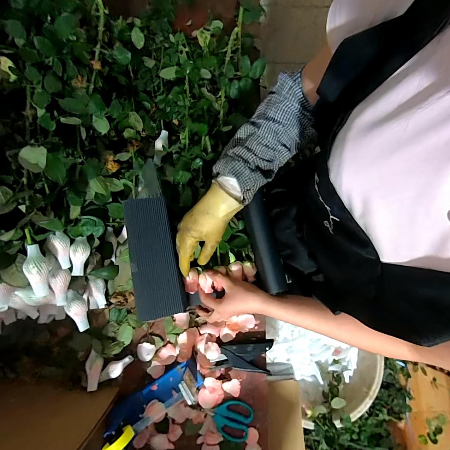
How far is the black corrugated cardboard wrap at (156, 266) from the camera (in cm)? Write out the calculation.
Edge pixels: (146, 197), (164, 317)
Real size ~ 22.0 cm
Size in the image = sqrt((164 - 146)**2 + (317 - 197)**2) = 121 px
Focal length ~ 240 px
Distance = focal length * real size / size in the image = 240 * 22.0 / 121 = 43.6 cm
